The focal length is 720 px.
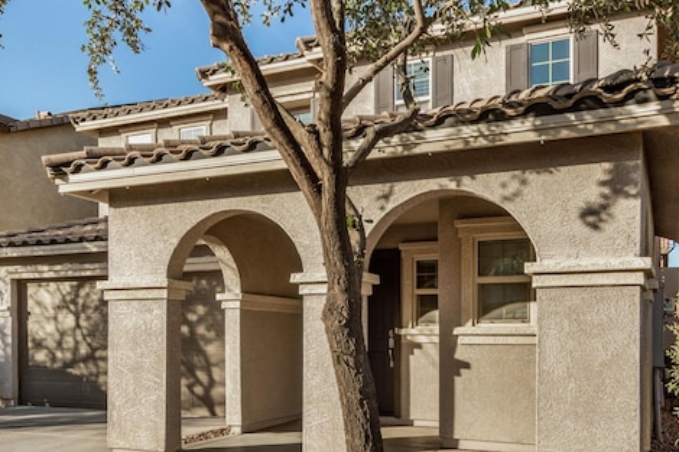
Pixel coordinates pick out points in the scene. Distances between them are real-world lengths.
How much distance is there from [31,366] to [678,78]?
1266 cm

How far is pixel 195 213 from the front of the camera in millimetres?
8141

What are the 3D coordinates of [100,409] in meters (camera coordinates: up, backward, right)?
(-3.40, -13.22, -4.44)

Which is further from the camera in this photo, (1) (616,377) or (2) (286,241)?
(2) (286,241)

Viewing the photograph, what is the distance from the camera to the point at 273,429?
10635 mm

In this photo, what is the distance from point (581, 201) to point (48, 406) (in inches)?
444

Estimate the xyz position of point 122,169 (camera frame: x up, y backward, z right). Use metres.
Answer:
(0.64, -8.12, -2.47)

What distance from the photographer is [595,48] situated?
1132 cm

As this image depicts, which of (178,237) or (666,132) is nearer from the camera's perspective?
(666,132)

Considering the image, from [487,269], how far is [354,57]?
3.39 m

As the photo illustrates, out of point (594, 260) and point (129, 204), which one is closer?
point (594, 260)

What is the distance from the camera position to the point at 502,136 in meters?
6.49

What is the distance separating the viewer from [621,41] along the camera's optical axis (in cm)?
1132

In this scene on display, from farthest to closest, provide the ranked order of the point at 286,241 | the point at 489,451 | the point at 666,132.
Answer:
the point at 286,241
the point at 489,451
the point at 666,132

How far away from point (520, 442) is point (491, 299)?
1805 mm

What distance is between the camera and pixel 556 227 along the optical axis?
656cm

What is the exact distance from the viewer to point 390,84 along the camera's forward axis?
1280 cm

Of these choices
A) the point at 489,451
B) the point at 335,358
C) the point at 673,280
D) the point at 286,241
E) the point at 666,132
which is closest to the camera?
the point at 335,358

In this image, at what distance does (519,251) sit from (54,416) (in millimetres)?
8414

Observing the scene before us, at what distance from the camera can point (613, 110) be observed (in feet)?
19.8

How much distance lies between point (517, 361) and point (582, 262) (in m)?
2.94

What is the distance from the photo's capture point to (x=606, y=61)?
11.3m

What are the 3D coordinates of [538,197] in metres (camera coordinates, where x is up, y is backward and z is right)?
(0.27, -6.65, 1.84)
